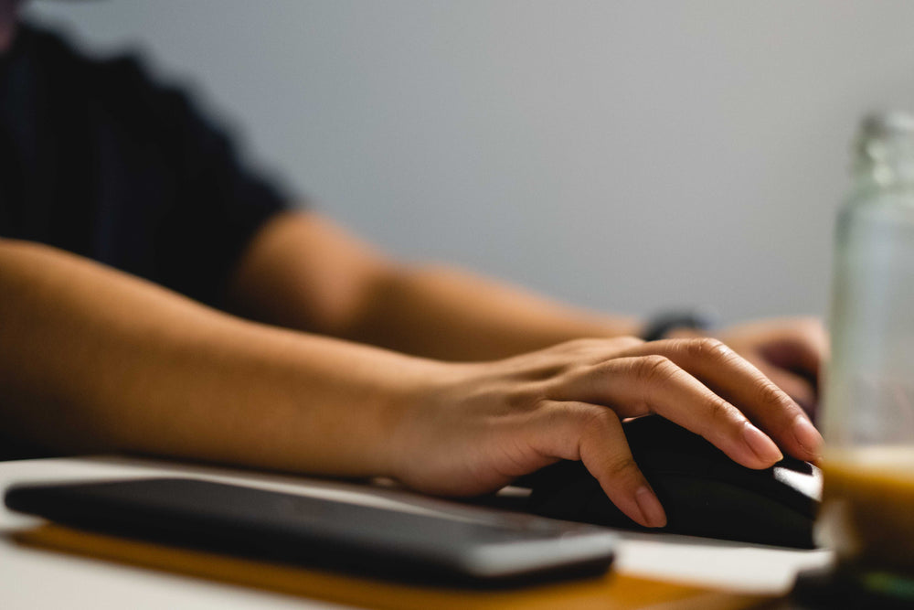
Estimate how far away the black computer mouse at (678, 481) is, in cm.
82.9
